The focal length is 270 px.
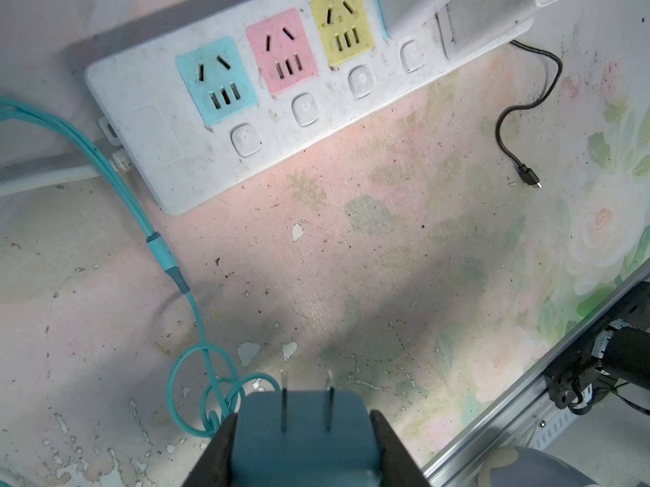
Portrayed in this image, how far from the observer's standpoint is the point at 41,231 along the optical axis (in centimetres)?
14.8

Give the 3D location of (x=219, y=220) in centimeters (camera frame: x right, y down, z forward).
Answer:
(-7.4, -1.4, 18.6)

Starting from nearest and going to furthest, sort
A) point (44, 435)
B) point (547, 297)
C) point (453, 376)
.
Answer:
point (44, 435)
point (453, 376)
point (547, 297)

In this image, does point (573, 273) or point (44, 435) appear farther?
point (573, 273)

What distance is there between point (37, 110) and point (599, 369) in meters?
0.611

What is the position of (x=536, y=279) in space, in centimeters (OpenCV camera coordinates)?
(23.7, 3.9, 32.7)

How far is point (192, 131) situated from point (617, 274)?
1.703 ft

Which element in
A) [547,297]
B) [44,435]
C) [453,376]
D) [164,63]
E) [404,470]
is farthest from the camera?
[547,297]

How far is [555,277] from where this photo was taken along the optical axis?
0.340 meters

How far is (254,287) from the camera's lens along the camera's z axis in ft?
0.667

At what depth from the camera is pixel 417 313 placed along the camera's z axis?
270 millimetres

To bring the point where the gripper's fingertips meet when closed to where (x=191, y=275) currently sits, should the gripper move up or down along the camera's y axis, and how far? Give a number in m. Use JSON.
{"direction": "up", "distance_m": 0.035}

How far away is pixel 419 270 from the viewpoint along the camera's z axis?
10.30 inches

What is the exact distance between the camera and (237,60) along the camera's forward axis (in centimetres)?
14.9

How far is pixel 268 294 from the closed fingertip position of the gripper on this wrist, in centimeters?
12.4

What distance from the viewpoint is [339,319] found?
237 millimetres

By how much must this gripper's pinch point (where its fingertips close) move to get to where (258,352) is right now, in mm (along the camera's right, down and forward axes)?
(-47, 27, 121)

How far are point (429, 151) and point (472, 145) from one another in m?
0.047

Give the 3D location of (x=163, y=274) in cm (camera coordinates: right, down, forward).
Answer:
(-11.1, 2.0, 17.7)

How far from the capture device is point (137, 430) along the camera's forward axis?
185mm

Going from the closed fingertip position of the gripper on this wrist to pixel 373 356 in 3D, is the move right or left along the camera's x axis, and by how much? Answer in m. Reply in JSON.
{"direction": "right", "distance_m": 0.053}

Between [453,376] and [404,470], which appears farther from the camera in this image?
[453,376]

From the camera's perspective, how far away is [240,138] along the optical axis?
0.508 ft

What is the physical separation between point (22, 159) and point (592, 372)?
1.980 ft

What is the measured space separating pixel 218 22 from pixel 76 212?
5.09 inches

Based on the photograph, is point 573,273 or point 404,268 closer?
point 404,268

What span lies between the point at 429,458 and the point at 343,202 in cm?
30.1
